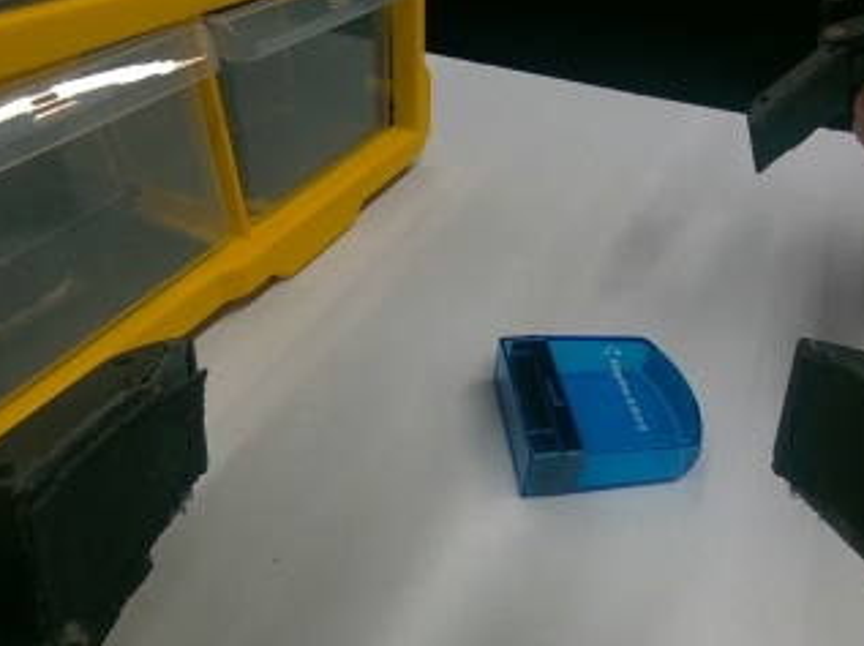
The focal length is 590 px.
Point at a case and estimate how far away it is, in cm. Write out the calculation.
Pixel: (595, 410)
Edges: (589, 335), (607, 489)
Span in the image = sqrt((607 - 589)^2 + (489 - 335)^2) = 155 px
Actual span: about 5.2 cm
Distance from the camera = focal length * actual span / span in the image = 590 * 5.2 / 155 = 19.8 cm
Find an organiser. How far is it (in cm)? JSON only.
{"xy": [309, 208], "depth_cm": 25.5}
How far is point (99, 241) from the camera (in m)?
0.181
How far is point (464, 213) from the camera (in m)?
0.297
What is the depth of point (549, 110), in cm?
39.1
